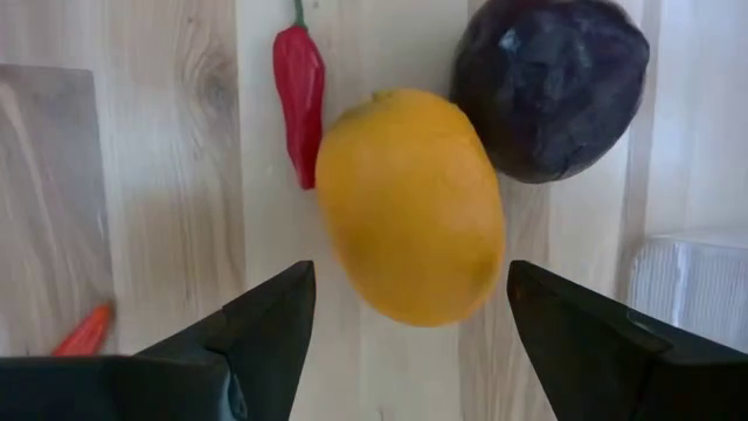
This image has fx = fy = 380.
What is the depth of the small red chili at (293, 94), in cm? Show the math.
Physical size ≈ 1.4 cm
Opposite edges: (279, 94), (321, 94)
Size in pixels = 321 - 279 = 42 px
Depth = focal length · physical size / size in pixels = 380 · 1.4 / 42 = 12.7 cm
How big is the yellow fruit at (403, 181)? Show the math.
Physical size ≈ 7.1 cm
Opposite edges: (372, 98), (455, 320)
Size in pixels = √((455 - 372)² + (320 - 98)²) = 237 px
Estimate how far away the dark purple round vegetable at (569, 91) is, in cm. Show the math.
Physical size ≈ 5.8 cm
Opposite edges: (451, 91), (642, 91)
Size in pixels = 642 - 451 = 191 px
Depth = focal length · physical size / size in pixels = 380 · 5.8 / 191 = 11.5 cm
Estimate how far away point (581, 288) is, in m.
0.086
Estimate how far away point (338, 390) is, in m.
0.157
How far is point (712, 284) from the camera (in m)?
0.211
